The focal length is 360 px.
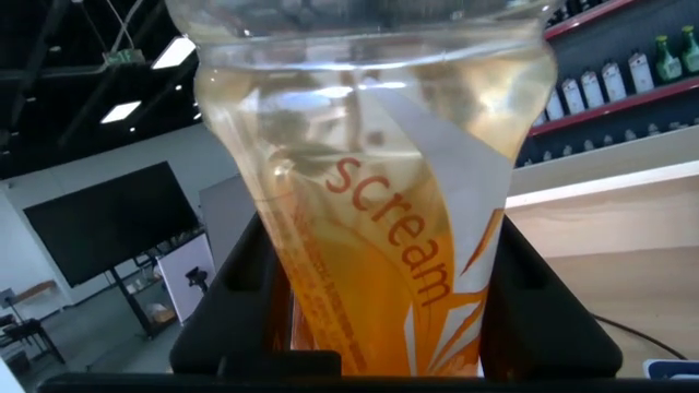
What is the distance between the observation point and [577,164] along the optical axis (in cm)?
55.2

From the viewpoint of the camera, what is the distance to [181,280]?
1.228 metres

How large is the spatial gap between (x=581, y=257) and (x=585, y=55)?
1.773 metres

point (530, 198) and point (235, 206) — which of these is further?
point (235, 206)

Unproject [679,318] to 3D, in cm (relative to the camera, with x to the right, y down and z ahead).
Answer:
(39.2, 14.4, 42.2)

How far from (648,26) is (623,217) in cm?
175.6

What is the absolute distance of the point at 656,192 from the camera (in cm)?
52.0

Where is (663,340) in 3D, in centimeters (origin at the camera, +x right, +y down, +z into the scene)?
(35.8, 16.3, 40.5)

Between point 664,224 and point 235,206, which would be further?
point 235,206

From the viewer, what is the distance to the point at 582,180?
0.491 meters

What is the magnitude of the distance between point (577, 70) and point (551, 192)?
1.853 m

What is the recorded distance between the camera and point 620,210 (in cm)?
55.7

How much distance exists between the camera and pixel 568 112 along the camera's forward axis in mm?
1885

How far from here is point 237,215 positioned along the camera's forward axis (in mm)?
865

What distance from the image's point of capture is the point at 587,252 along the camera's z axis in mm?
611

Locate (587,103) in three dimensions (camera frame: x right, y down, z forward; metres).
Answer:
(1.233, -0.487, 1.841)

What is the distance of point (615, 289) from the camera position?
50.6cm

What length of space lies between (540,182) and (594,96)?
163.1 cm

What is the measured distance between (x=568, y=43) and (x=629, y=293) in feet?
6.153

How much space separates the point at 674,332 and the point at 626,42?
6.394 ft
